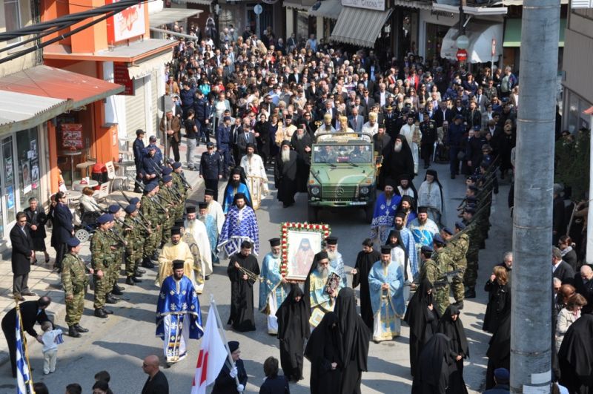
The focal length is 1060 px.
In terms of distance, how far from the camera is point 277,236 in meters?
21.7

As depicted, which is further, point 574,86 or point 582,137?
point 574,86

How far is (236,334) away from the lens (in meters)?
16.2

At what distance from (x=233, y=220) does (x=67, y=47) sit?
8.05m

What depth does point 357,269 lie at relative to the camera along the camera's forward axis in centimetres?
1623

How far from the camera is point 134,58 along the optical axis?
82.2 ft

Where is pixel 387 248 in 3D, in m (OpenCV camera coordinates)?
(1.33, 0.75, 15.53)

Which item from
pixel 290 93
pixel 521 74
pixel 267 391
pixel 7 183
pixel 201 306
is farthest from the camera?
pixel 290 93

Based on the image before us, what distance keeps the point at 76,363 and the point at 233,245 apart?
440 centimetres

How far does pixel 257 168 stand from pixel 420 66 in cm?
1519

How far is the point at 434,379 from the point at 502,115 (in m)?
15.2

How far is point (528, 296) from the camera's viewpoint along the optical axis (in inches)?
304

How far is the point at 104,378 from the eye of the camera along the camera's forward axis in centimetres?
1120

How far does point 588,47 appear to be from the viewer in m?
22.2

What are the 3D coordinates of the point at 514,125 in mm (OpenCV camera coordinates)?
(5260, -1720, 25703)

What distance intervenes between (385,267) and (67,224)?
6340mm

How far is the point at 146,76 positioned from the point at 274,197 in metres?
6.95

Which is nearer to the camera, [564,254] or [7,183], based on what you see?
[564,254]

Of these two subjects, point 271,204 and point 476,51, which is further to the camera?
point 476,51

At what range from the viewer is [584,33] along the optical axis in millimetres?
22500

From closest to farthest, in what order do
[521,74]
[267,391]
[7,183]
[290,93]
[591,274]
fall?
1. [521,74]
2. [267,391]
3. [591,274]
4. [7,183]
5. [290,93]

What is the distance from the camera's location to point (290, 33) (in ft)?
191

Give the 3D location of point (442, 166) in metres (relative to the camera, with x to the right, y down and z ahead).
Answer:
(3.87, -0.80, 28.12)
